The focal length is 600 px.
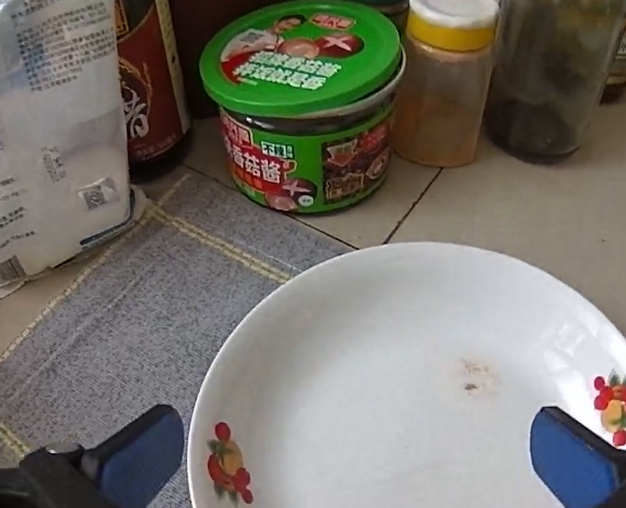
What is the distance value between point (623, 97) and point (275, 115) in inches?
11.11

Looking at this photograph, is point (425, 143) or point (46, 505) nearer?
point (46, 505)

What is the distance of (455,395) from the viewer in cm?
25.0

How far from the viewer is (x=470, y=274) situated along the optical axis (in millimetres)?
253

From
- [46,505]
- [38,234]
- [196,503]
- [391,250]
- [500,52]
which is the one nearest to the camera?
[46,505]

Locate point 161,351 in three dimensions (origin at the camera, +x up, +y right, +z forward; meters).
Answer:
(-0.044, -0.070, 0.270)

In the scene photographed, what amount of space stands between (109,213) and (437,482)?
0.663 ft

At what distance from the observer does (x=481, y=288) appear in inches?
9.95

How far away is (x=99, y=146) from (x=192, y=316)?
94mm

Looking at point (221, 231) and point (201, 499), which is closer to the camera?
point (201, 499)

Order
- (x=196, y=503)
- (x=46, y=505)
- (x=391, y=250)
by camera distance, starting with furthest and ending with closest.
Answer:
(x=391, y=250)
(x=196, y=503)
(x=46, y=505)

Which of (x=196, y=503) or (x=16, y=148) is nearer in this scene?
(x=196, y=503)

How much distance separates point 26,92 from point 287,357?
0.555 feet

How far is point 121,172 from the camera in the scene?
11.46 inches

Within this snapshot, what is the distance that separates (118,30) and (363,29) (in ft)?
0.41

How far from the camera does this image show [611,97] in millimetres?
382

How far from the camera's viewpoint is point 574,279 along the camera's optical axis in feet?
0.95

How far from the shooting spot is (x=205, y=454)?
0.21 m

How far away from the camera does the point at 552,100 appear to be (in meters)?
0.31

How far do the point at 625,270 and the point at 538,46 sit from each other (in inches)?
5.07

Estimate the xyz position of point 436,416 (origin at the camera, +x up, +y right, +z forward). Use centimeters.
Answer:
(-6.9, 5.1, 24.4)

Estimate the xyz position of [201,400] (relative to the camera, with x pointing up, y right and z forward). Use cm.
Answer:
(-5.4, -4.2, 21.6)

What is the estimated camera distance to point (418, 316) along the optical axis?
259 mm
